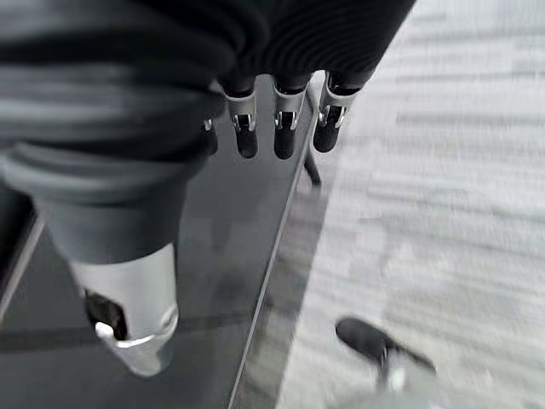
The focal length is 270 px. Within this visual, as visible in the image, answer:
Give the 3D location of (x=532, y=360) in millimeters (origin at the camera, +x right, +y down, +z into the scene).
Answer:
(479, 251, 461)

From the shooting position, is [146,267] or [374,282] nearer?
[146,267]

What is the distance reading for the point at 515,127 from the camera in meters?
0.58

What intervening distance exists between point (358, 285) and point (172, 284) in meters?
0.60

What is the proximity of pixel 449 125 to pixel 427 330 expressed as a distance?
1.547 feet

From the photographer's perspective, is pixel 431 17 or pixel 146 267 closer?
pixel 146 267

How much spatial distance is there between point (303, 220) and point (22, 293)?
0.62 m

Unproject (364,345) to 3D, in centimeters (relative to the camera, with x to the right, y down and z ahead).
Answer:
(17.2, 20.9, 44.2)

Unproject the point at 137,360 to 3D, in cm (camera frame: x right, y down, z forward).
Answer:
(-3.8, 4.4, 8.4)

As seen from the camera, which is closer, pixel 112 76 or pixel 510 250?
pixel 112 76

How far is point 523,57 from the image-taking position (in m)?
0.62

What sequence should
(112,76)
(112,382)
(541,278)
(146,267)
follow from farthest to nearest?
(541,278) → (112,382) → (146,267) → (112,76)

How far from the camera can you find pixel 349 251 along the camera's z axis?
0.65 meters

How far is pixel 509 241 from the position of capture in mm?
528

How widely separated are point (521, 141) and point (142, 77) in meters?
0.80

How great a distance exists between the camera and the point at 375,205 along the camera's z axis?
657 millimetres

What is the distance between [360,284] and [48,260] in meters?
0.59

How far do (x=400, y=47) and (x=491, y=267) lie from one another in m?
0.63

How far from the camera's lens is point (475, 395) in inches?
18.89

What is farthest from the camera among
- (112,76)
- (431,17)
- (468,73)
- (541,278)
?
(431,17)

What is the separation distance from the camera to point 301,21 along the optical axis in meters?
0.07

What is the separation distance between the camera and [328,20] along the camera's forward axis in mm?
71

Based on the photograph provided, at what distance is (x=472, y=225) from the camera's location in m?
0.56
